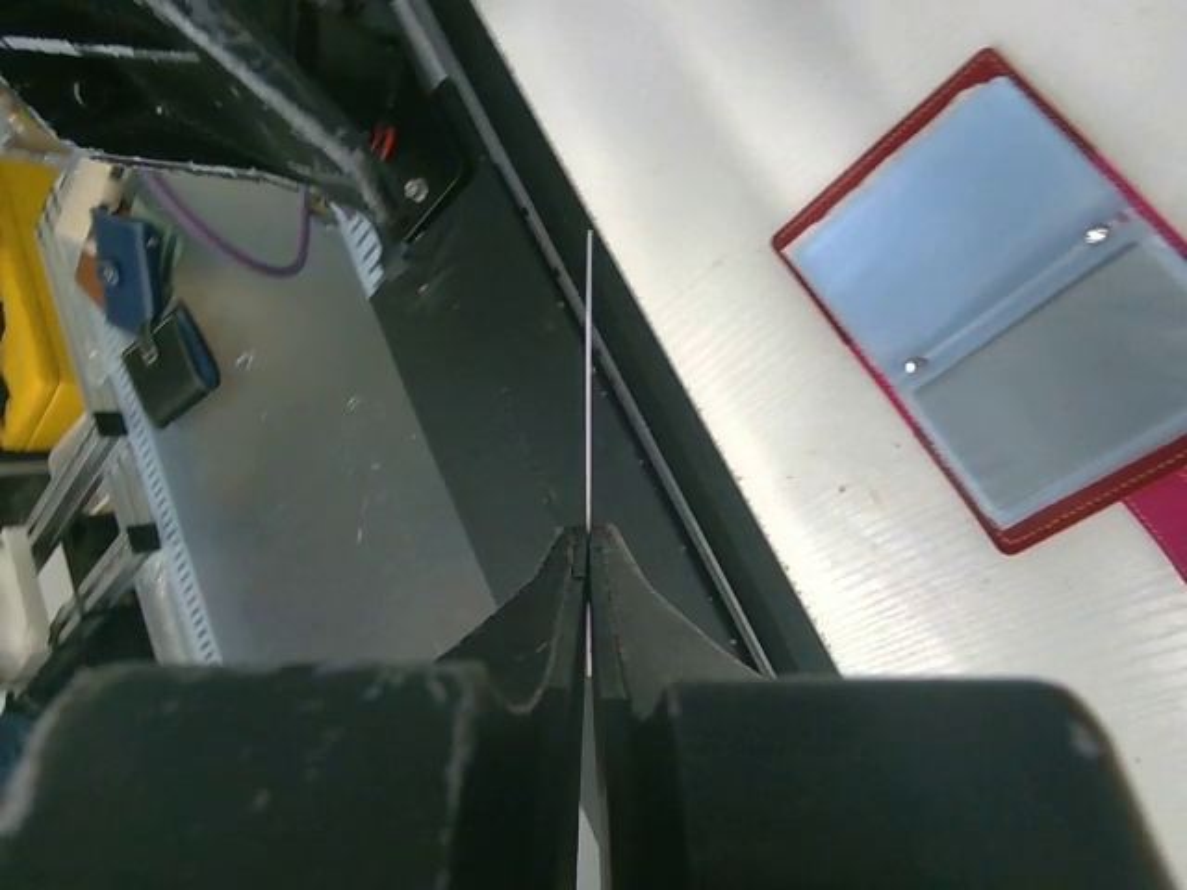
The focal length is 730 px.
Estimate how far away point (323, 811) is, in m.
0.030
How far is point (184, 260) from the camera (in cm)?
61.8
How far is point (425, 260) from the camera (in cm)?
43.8
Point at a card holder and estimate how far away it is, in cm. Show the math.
Position in the image: (995, 273)
Endpoints: (894, 132), (1153, 478)
Span in pixels = √((1153 − 894)² + (478 − 132)²) = 432 px
True span ≈ 15.7 cm
Depth = focal length × true span ÷ span in pixels = 730 × 15.7 ÷ 432 = 26.5 cm
